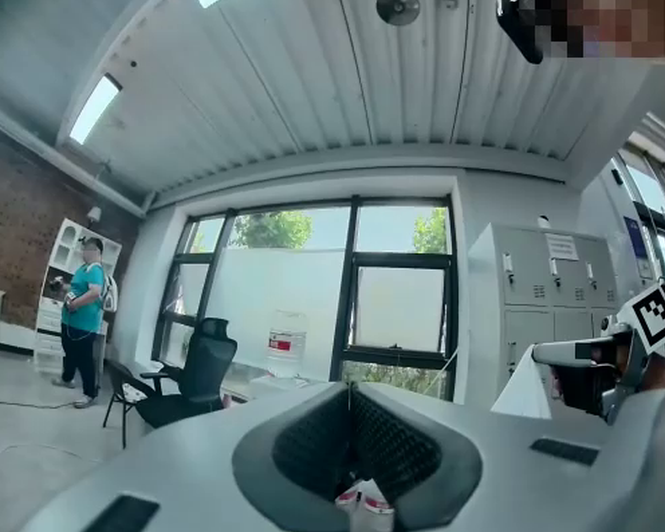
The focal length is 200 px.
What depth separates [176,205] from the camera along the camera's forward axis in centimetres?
290.0

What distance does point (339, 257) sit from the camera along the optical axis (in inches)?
82.34

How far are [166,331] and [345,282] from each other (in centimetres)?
297.5

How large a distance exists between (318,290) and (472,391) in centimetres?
158.6

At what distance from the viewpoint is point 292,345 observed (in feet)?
4.123

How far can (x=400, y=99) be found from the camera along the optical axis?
4.694 ft

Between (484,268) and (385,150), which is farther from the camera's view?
(385,150)

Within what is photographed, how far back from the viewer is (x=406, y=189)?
2001mm

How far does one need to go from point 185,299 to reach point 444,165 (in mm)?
3713

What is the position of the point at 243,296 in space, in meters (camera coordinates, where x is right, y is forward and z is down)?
(-1.061, 2.307, 0.353)

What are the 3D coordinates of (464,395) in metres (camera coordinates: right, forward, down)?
(0.899, 1.057, 0.886)

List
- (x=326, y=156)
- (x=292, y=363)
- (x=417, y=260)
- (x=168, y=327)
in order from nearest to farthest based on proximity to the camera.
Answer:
(x=292, y=363), (x=417, y=260), (x=326, y=156), (x=168, y=327)

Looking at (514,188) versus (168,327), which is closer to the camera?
(514,188)

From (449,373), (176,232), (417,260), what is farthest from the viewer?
(176,232)

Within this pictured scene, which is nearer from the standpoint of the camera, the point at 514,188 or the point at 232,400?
the point at 514,188

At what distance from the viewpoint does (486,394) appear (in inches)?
30.96

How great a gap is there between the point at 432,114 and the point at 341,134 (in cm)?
88.6

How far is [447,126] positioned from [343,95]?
0.980 metres

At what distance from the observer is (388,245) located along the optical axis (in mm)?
2020

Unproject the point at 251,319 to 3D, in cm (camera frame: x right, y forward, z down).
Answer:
(-92.3, 217.9, 59.3)

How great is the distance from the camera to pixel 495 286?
0.893 metres

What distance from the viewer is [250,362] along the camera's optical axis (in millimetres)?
2018

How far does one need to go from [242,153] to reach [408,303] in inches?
98.93
